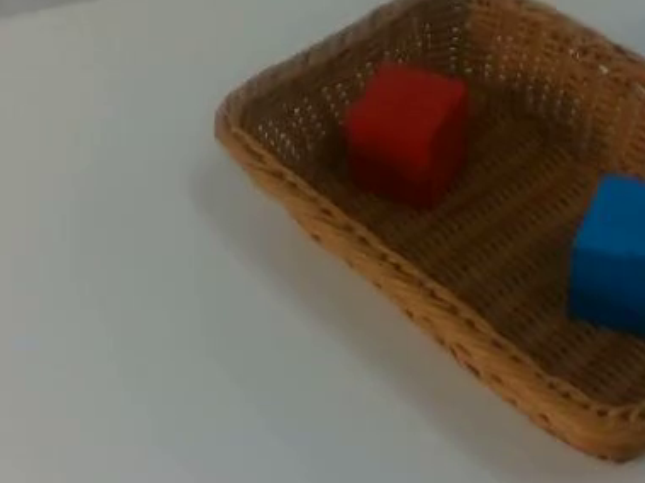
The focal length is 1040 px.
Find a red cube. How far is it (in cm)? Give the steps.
Pixel: (409, 118)
Opposite edges: (388, 197), (424, 69)
Apparent span = √((424 − 388)² + (197 − 69)²) = 133 px
Real span ≈ 6.9 cm
Distance from the camera = focal length × real span ÷ apparent span = 1040 × 6.9 ÷ 133 = 54.0 cm
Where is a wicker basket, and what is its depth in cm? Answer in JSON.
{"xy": [567, 106], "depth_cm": 57.3}
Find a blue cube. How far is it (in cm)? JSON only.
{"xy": [640, 233], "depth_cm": 46.2}
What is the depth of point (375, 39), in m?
0.579
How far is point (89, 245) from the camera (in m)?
0.570
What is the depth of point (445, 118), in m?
0.528
